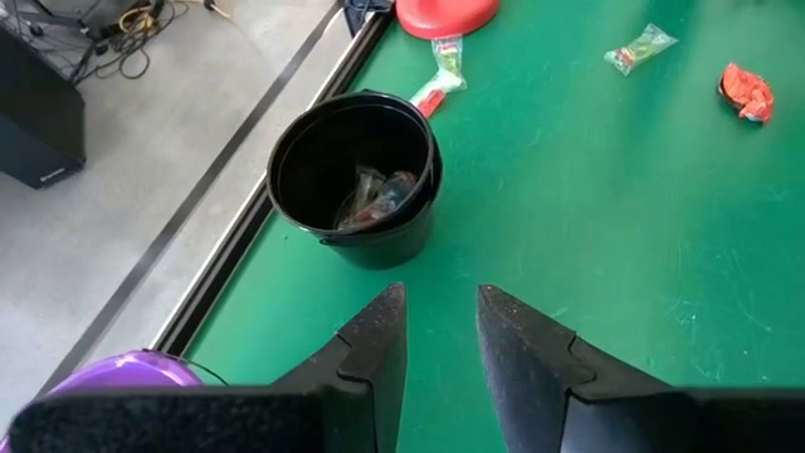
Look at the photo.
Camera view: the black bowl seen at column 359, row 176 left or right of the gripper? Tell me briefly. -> My answer: left.
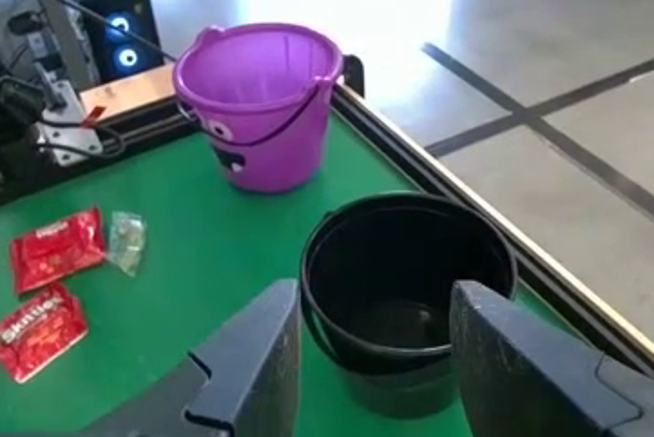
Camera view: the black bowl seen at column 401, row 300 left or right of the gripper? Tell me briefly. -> My answer: right.
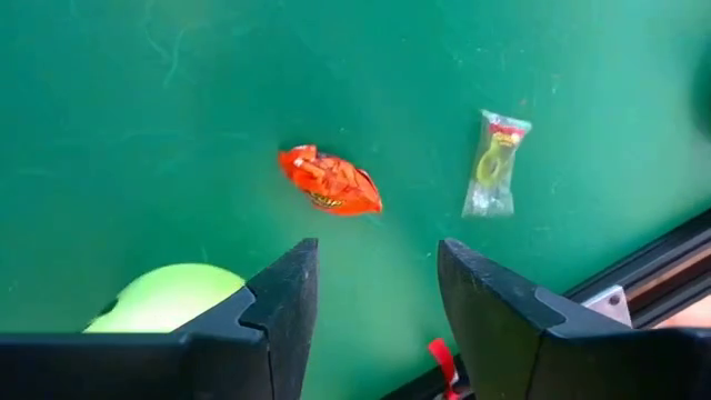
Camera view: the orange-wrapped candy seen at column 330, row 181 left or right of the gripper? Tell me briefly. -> My answer: left.
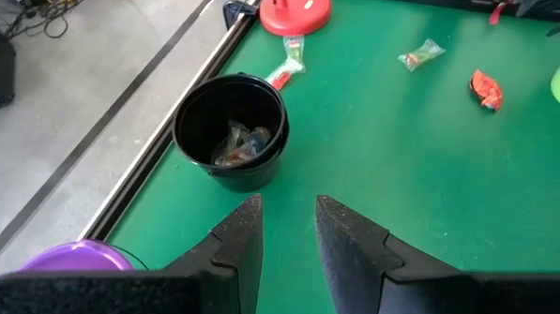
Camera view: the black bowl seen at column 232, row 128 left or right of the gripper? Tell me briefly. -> My answer: left.
